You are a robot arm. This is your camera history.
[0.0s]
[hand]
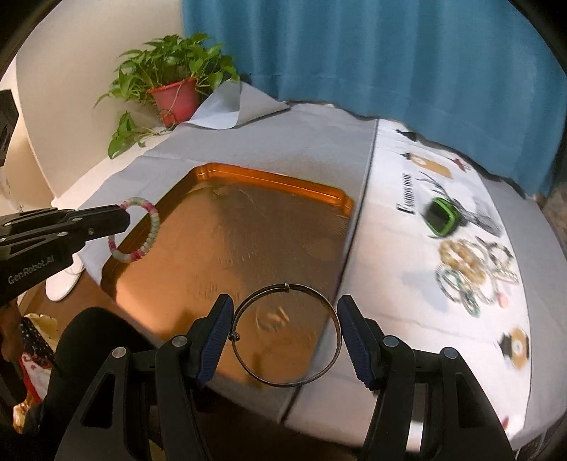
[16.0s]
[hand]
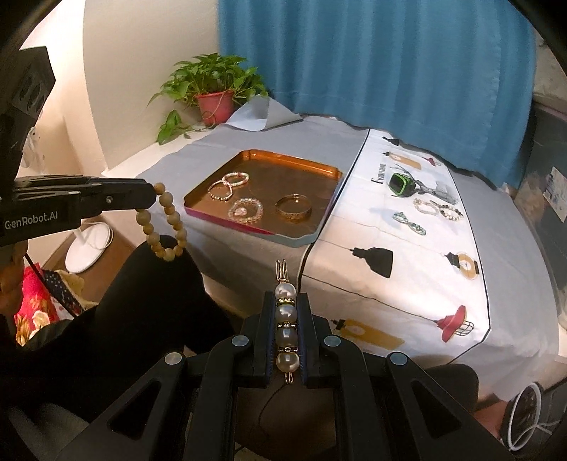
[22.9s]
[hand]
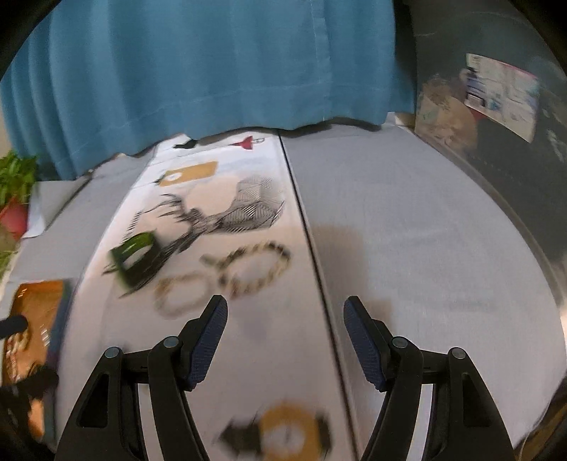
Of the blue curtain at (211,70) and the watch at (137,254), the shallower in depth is the watch.
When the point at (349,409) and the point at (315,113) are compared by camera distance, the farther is the point at (315,113).
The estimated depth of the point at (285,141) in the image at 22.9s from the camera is 41.5 centimeters.
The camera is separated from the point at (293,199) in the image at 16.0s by 39.4 centimeters.
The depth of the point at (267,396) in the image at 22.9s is 12.7 centimeters.
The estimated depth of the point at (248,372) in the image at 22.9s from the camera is 14.0 centimeters.
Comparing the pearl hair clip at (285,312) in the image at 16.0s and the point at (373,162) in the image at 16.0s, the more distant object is the point at (373,162) in the image at 16.0s.
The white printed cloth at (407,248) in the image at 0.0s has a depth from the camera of 23.3 centimeters.
